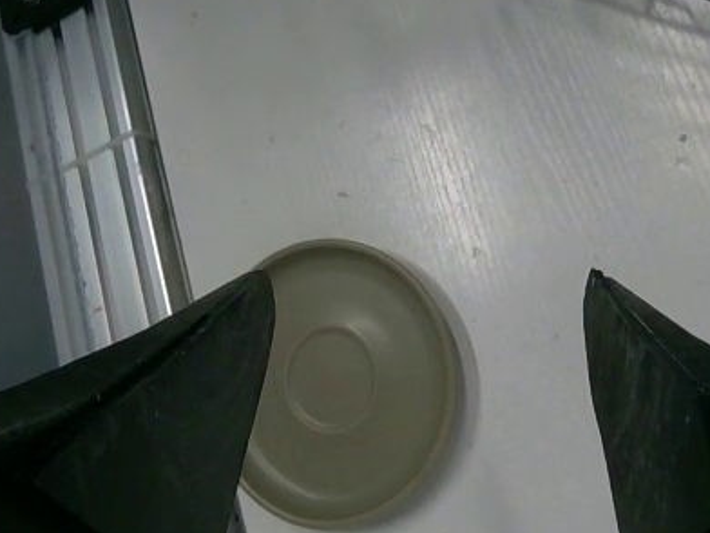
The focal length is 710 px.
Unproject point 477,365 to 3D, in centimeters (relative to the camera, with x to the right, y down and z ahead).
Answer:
(6.1, 4.8, 35.1)

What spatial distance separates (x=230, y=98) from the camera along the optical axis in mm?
434

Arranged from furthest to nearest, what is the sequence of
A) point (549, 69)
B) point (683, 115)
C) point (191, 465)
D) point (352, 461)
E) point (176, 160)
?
point (176, 160), point (352, 461), point (549, 69), point (683, 115), point (191, 465)

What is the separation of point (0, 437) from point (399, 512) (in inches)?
12.52

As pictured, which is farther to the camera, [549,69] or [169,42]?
[169,42]

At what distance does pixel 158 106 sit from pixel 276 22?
9.5cm

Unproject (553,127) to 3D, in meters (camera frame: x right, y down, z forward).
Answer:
(0.098, -0.069, 0.340)

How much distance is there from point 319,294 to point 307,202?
0.054m

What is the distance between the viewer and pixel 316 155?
40.3 cm

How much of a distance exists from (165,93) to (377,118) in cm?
15.1

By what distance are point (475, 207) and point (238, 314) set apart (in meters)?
0.244

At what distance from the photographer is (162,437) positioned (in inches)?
3.94

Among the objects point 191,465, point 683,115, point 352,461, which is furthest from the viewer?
point 352,461

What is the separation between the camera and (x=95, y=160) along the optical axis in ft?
1.560

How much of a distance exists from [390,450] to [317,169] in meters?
0.155

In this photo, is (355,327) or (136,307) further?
(136,307)

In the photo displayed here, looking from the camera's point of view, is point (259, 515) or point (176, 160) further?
point (176, 160)

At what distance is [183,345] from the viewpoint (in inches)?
4.22

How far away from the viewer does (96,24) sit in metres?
0.484

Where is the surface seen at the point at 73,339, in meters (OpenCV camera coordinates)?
(-0.172, 0.044, 0.471)

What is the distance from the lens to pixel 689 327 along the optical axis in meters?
0.306

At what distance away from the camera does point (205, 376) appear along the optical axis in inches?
4.51

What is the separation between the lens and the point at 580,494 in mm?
324
